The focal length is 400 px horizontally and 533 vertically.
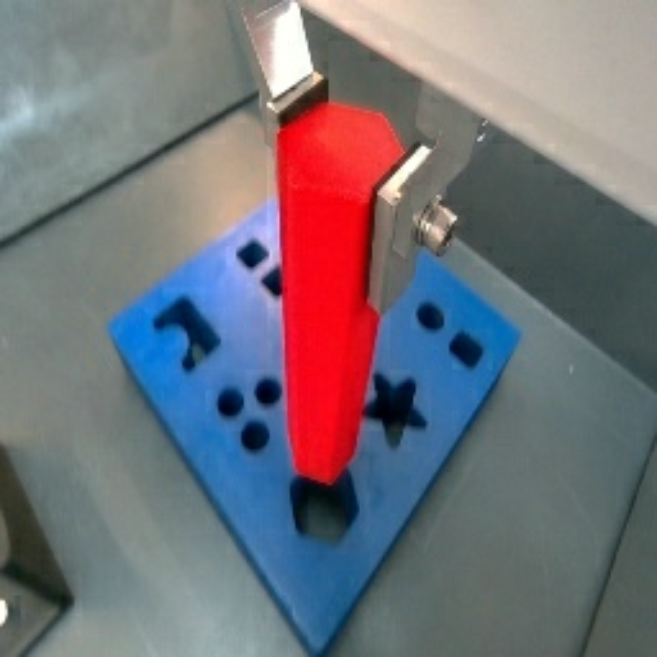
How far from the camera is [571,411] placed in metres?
0.341

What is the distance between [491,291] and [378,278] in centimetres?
32.2

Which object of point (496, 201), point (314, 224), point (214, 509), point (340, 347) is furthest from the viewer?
point (496, 201)

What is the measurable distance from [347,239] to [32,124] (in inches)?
17.96

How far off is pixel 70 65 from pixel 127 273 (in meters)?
0.200

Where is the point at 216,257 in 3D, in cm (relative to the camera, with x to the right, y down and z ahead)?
(-8.8, -4.5, 33.9)

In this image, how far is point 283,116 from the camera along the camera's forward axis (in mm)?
119

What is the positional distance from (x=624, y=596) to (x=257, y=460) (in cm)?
24.7

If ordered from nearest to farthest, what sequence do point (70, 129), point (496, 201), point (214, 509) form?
point (214, 509), point (496, 201), point (70, 129)

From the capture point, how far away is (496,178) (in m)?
0.380

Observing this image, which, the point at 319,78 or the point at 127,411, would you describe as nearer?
the point at 319,78

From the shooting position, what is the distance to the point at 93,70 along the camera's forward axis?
0.448m

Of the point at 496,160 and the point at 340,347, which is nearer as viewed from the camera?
the point at 340,347

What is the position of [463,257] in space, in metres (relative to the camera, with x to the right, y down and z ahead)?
(0.150, -0.056, 0.423)

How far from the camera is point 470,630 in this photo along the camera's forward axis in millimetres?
260

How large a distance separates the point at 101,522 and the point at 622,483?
0.395 m

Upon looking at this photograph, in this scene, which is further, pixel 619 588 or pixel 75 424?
pixel 75 424

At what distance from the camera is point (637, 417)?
0.342 metres

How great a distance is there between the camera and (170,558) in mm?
273

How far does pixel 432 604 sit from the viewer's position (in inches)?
10.47

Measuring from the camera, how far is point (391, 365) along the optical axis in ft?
0.969

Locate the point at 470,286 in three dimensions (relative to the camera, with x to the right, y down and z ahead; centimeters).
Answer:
(15.2, -3.2, 40.5)

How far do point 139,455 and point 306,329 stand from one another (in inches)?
8.89
